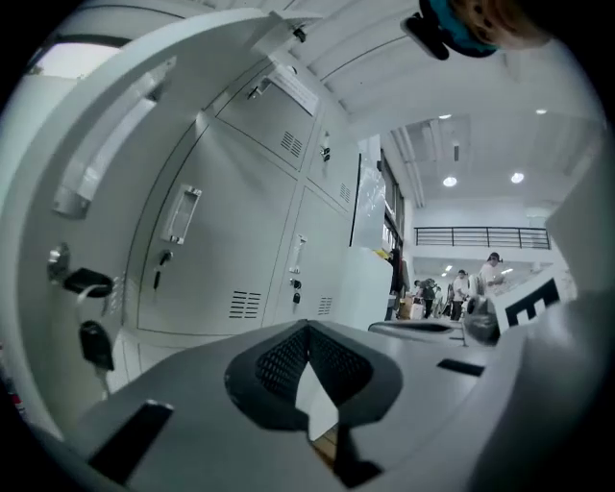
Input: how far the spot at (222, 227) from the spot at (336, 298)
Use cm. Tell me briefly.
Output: roughly 46 cm
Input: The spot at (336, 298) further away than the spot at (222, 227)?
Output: Yes.
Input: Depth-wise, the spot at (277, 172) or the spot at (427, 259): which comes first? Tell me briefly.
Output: The spot at (277, 172), I think.
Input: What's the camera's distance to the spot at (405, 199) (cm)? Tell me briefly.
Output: 516 cm from the camera.
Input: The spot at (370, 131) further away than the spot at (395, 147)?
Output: No.
